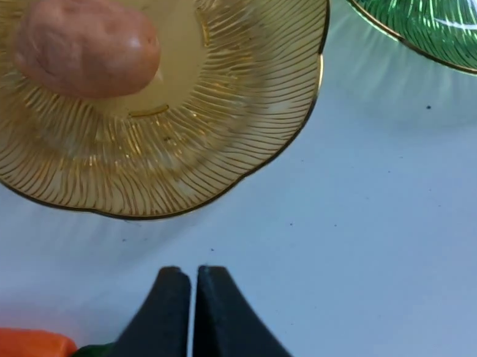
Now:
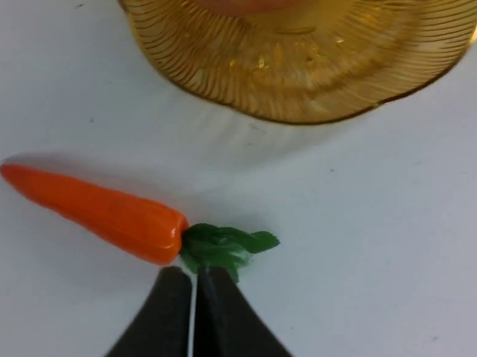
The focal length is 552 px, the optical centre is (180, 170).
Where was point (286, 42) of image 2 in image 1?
[141, 125]
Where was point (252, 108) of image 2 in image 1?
[117, 207]
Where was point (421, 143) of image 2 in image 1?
[296, 201]
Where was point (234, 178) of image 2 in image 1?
[117, 278]
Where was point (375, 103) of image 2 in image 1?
[238, 177]
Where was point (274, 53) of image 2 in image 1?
[132, 138]
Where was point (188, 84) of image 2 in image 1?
[45, 194]
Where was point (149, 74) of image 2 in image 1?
[4, 186]
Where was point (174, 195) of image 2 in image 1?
[58, 312]
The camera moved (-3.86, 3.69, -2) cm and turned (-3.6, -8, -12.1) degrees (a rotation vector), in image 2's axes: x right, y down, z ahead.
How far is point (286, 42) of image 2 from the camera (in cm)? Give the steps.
Match in image 1: (141, 125)
Lens distortion: small
With the camera's turn undone = (141, 125) rotated by (3.6, 8, 12.1) degrees = (232, 91)
Parallax in x = 232 − 286 = -54 px
Pixels from centre = 232 − 180 = 52 px
Depth = (focal length × move right − pixels from centre × move ahead) / parallax = (552 × (-3.86) − 52 × (-2)) / (-54) = (-2130.72 − (-104)) / (-54) = -2026.72 / (-54) = 37.5 cm
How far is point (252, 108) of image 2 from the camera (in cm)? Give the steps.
Match in image 1: (117, 207)
Lens distortion: small
With the camera's turn undone = (117, 207) rotated by (3.6, 8, 12.1) degrees = (191, 167)
Parallax in x = 191 − 252 = -61 px
Pixels from centre = 191 − 180 = 11 px
Depth = (focal length × move right − pixels from centre × move ahead) / parallax = (552 × (-3.86) − 11 × (-2)) / (-61) = (-2130.72 − (-22)) / (-61) = -2108.72 / (-61) = 34.6 cm
